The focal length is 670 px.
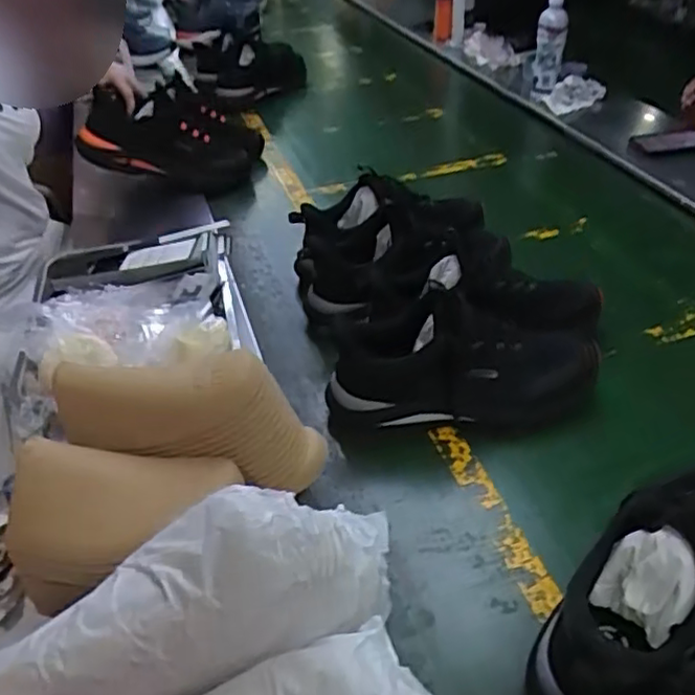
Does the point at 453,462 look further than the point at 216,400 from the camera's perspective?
Yes

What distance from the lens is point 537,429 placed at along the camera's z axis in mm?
762

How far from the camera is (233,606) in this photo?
426 millimetres

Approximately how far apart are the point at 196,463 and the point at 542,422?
39.0 cm

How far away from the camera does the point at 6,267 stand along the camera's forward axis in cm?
116.4

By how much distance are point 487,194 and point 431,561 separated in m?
0.811

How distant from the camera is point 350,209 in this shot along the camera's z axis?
3.203 feet

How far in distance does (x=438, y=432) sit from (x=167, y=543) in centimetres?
37.9

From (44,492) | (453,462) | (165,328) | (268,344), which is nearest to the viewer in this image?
(44,492)

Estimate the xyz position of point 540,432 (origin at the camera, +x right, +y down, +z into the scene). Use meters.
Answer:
(0.220, 0.097, 0.761)

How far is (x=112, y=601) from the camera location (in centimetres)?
43.4

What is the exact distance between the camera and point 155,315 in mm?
861

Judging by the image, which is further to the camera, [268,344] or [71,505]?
[268,344]

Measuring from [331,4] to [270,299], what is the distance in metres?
0.968

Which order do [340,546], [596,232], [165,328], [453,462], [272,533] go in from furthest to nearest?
[596,232] > [165,328] > [453,462] > [340,546] > [272,533]

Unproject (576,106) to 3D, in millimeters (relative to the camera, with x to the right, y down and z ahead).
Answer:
(472, -498, 1365)

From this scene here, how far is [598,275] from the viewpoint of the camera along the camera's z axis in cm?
108.4

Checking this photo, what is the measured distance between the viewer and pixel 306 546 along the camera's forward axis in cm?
46.3

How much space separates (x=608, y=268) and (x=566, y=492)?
1.598 ft

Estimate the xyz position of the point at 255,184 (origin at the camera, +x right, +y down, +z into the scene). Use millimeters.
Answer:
(-187, -332, 1366)

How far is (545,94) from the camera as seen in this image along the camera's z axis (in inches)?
53.98

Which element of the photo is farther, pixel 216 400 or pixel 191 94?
pixel 191 94

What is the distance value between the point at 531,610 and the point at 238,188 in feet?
3.323
